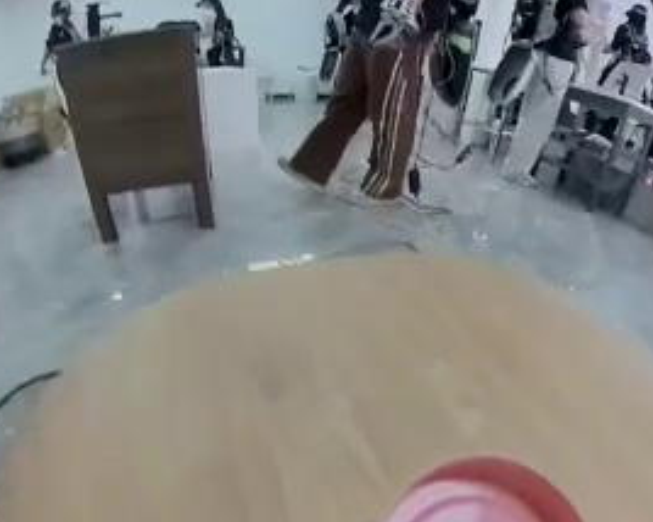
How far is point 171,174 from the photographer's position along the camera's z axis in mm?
1391

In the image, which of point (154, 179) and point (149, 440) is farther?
point (154, 179)

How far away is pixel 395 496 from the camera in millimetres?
151

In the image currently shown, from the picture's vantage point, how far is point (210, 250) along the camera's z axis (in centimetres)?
137.6

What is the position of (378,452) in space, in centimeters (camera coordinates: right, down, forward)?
(2.7, 10.0, 17.4)

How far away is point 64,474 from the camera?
158 mm

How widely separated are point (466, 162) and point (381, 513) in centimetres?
304.3

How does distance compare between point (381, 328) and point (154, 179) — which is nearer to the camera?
point (381, 328)

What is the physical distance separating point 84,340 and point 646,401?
1.18 m

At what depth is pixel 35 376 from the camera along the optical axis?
80.7cm

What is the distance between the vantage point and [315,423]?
192mm

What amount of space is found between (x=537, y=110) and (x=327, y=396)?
106.88 inches

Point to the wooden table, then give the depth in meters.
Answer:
(237, 401), 0.206 meters

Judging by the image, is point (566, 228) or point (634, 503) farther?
point (566, 228)

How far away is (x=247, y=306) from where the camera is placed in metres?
0.29

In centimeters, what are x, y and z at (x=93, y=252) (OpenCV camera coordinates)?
(-91.8, -7.4, 139.1)

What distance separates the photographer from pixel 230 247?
1.39 metres

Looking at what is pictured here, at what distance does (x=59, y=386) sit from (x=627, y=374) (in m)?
0.42
